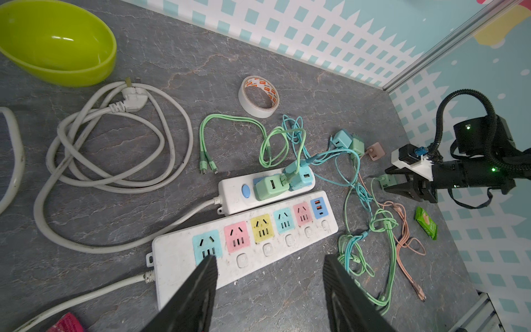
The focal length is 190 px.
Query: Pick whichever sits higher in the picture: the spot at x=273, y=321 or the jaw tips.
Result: the jaw tips
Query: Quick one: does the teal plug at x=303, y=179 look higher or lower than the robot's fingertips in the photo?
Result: higher
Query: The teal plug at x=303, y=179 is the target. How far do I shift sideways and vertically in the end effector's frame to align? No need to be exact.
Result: 6 cm to the right / 7 cm down
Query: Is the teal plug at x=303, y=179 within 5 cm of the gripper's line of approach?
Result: nope
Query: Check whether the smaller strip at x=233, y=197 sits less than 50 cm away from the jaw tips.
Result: yep
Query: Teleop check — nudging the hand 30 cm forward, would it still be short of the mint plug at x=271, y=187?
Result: nope
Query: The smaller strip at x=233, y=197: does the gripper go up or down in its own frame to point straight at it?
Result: down
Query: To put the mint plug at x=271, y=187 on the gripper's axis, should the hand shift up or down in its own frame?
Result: down
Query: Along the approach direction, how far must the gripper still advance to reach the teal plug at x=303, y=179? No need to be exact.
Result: ~19 cm
